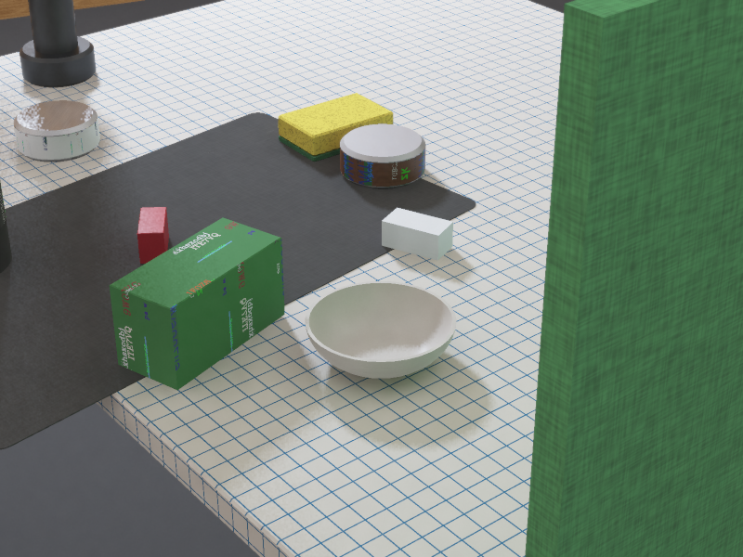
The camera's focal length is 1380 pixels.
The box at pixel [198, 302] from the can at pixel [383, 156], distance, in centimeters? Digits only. 34.8
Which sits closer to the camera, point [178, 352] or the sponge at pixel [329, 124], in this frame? point [178, 352]
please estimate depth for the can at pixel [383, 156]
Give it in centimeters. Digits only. 132.6
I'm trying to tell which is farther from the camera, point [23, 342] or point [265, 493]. point [23, 342]
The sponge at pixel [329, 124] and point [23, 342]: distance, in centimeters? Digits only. 43.2
